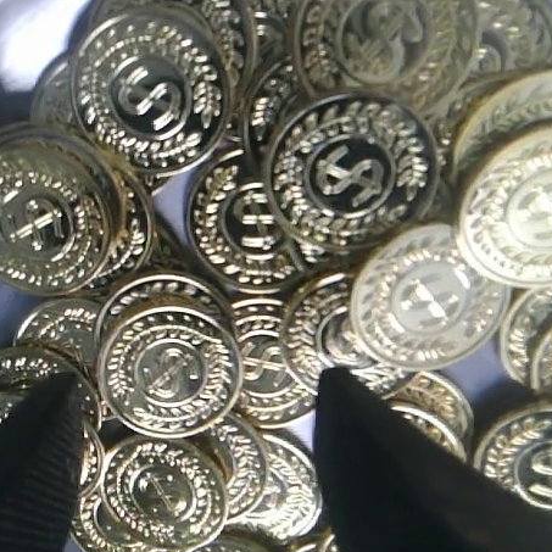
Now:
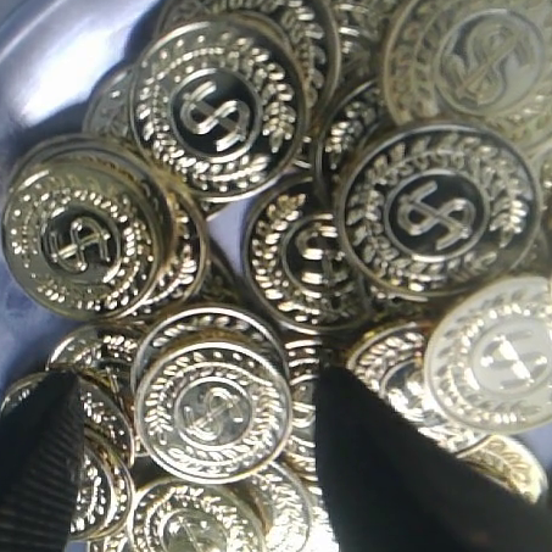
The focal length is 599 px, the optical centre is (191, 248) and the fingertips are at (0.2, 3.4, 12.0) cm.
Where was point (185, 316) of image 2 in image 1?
[138, 284]
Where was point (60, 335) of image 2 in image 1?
[24, 312]
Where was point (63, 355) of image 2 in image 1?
[29, 330]
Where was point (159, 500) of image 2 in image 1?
[127, 459]
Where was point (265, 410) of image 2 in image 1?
[216, 365]
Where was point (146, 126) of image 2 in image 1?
[88, 110]
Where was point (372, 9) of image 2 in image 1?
out of view
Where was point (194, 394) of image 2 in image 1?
[151, 355]
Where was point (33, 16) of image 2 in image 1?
out of view
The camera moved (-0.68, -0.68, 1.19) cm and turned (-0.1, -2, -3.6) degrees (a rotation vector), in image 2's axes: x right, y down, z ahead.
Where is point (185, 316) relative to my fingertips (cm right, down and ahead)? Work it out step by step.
In image 1: (138, 284)
Lens distortion: small
With the camera's turn undone = (138, 284) rotated by (0.1, 2, 3.6) degrees = (157, 280)
Disparity in y = 280 - 316 = -36 px
Pixels from centre = 280 - 248 = 32 px
Depth = (focal length * move down - pixels from centre * move ahead) / disparity = (599 * (-0.68) - 32 * 1.19) / (-36) = (-407.32 - 38.08) / (-36) = -445.4 / (-36) = 12.4 cm
Right of the camera = (x - centre x) * depth / focal length = (185 - 191) * 12.4 / 599 = -0.1 cm
Down from the camera = (y - centre y) * depth / focal length = (316 - 248) * 12.4 / 599 = 1.4 cm
Offset = (right, down, depth) - fingertips = (-0.1, 1.4, 12.4) - (0.2, 3.4, 12.0) = (-0.3, -2.0, 0.4) cm
Would closing now pinch that exact spot? maybe
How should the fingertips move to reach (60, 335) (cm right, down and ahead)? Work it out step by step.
In image 1: (24, 312)
Lens distortion: small
With the camera's turn undone = (24, 312) rotated by (0.1, 2, 3.6) degrees = (43, 301)
Disparity in y = 301 - 335 = -34 px
Pixels from centre = 301 - 248 = 53 px
Depth = (focal length * move down - pixels from centre * move ahead) / disparity = (599 * (-0.68) - 53 * 1.19) / (-34) = (-407.32 - 63.07) / (-34) = -470.39 / (-34) = 13.8 cm
Right of the camera = (x - centre x) * depth / focal length = (60 - 191) * 13.8 / 599 = -3.0 cm
Down from the camera = (y - centre y) * depth / focal length = (335 - 248) * 13.8 / 599 = 2.0 cm
Offset = (right, down, depth) - fingertips = (-3.0, 2.0, 13.8) - (0.2, 3.4, 12.0) = (-3.2, -1.4, 1.8) cm
Would closing now pinch that exact spot? no
